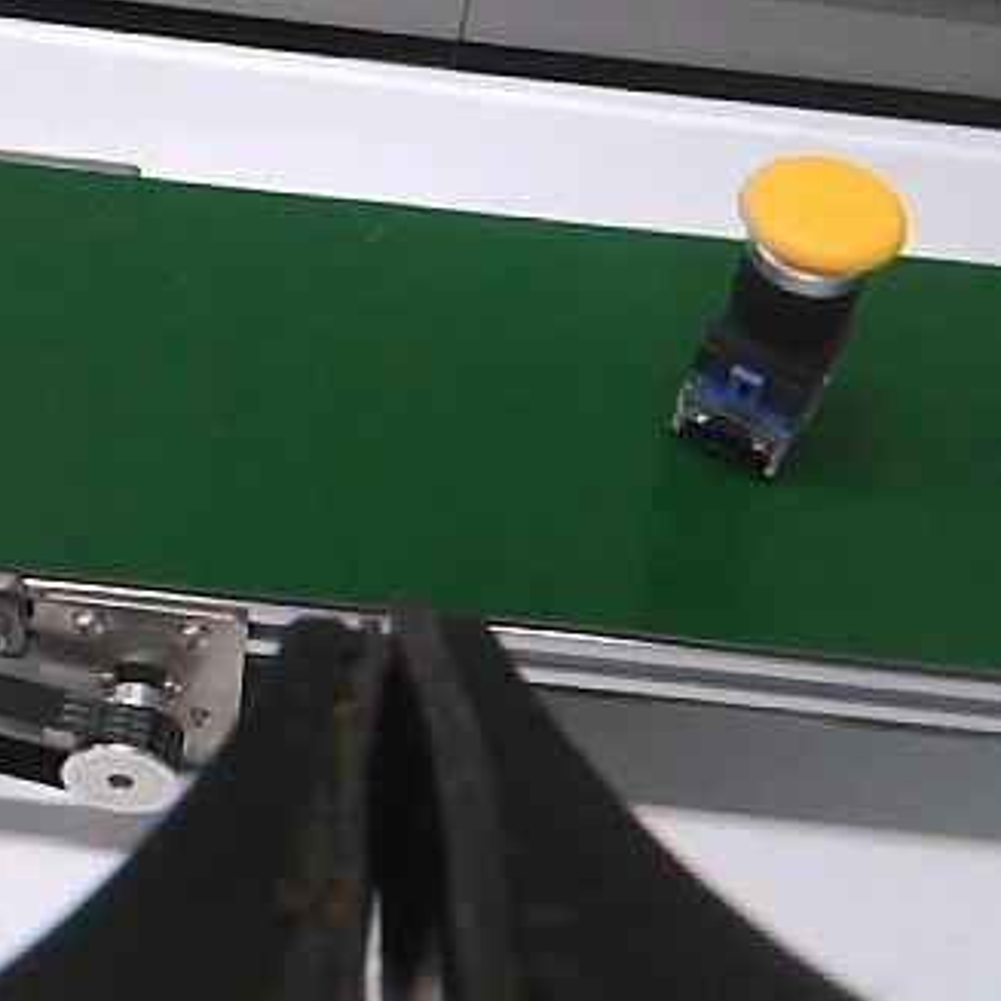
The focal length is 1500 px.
grip width for the yellow button at [828, 215]:
3.6cm.
range to the yellow button at [828, 215]:
33.9cm.
